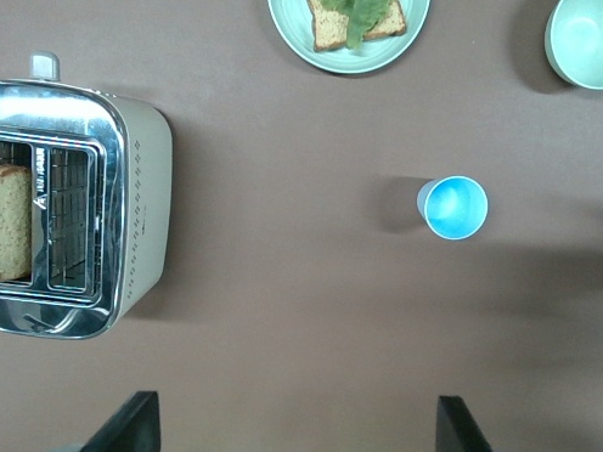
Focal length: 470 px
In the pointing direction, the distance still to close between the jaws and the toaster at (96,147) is 28.5 cm.
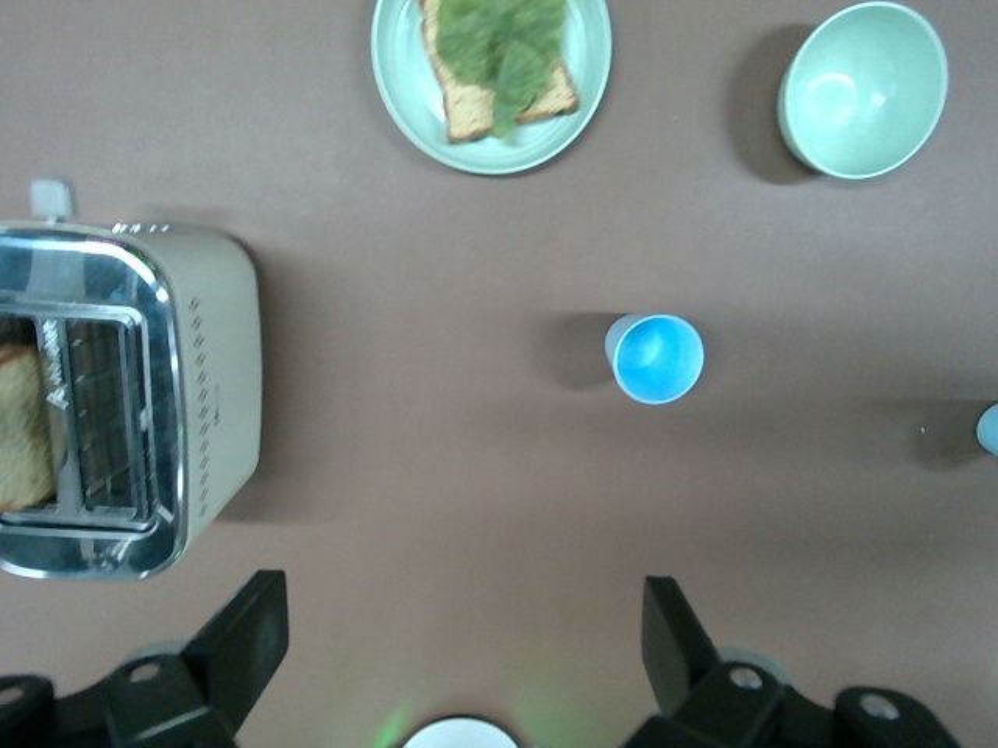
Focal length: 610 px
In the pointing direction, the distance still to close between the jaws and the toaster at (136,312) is 23.3 cm.
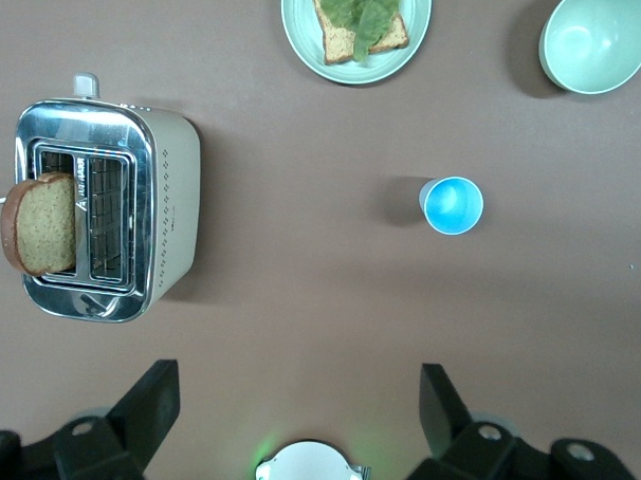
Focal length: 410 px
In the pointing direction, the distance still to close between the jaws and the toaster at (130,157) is 28.0 cm.
